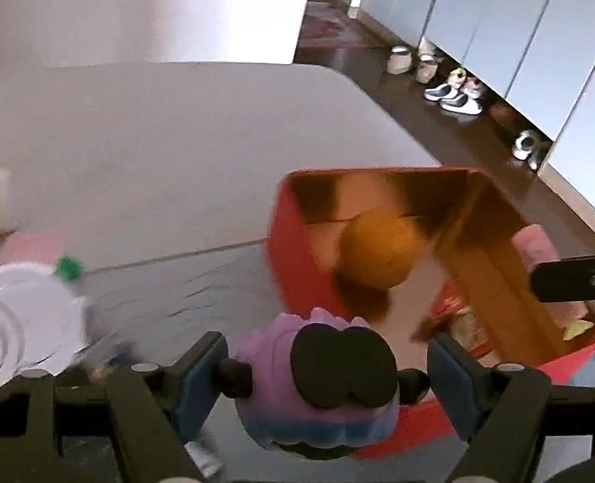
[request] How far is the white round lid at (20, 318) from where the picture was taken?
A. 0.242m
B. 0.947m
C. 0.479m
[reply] A. 0.242m
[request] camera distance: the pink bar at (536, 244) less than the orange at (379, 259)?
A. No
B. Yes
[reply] B. Yes
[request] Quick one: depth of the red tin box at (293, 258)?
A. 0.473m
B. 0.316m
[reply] B. 0.316m
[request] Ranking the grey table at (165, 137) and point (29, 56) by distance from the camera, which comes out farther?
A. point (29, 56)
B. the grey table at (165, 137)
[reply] A. point (29, 56)
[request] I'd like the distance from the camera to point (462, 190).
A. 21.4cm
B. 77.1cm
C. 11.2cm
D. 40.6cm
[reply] D. 40.6cm
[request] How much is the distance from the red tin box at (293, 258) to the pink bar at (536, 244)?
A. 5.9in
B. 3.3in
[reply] A. 5.9in
